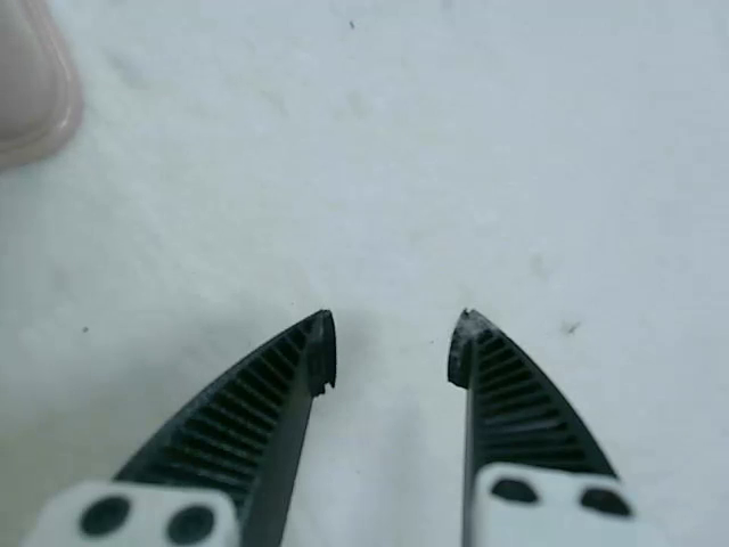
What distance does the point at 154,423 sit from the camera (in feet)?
0.50

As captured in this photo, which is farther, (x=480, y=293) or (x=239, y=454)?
(x=480, y=293)

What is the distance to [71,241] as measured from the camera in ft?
0.50

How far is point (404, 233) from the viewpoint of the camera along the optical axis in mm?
181

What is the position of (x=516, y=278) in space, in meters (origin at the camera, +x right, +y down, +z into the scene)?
(0.052, 0.002, 0.191)

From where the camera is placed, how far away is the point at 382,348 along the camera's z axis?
173 millimetres

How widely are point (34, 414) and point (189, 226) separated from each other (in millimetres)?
68

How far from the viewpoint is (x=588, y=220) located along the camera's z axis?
0.665 ft

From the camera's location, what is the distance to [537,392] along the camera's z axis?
0.346ft

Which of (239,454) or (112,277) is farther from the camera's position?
(112,277)

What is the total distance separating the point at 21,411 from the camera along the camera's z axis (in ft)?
0.47

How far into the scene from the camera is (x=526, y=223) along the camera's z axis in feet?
0.64

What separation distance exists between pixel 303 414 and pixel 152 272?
0.07 m

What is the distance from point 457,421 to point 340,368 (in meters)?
0.04

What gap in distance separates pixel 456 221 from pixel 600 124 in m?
0.08

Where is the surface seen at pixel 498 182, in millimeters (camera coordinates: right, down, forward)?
(46, -34, 194)

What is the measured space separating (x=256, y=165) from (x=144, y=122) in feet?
0.12

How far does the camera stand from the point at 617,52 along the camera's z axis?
21.9cm

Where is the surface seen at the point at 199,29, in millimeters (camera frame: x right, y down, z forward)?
(-59, -83, 174)

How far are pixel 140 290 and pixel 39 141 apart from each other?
0.166 feet

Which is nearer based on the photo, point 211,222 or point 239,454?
point 239,454
